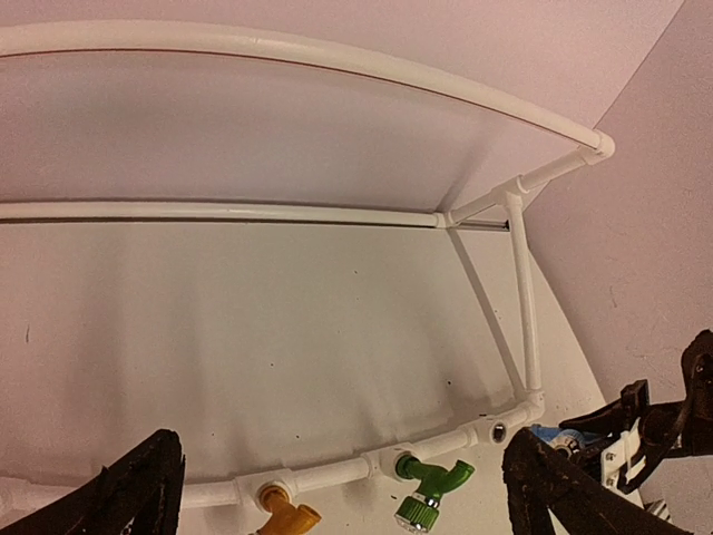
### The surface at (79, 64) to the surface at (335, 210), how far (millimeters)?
465 mm

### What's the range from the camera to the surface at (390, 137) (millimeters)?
579 mm

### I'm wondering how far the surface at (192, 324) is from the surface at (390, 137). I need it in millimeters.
405 mm

